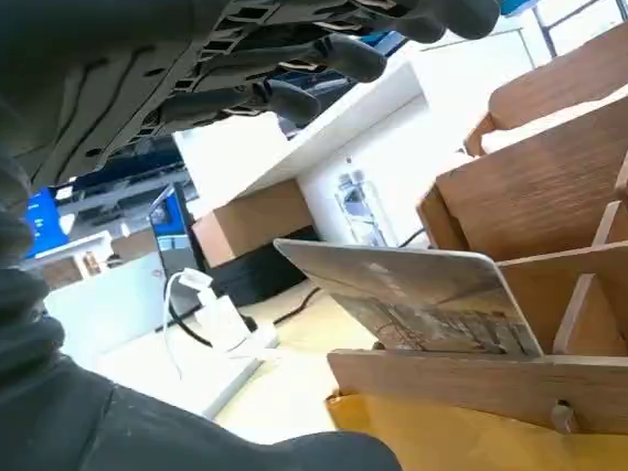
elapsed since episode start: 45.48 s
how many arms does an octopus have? eight
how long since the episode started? 45.48 s
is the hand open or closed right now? open
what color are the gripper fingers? black / dark grey
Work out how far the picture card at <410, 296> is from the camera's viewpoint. That's 99 mm.
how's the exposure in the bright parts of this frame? The bright areas are overexposed and washed out to white.
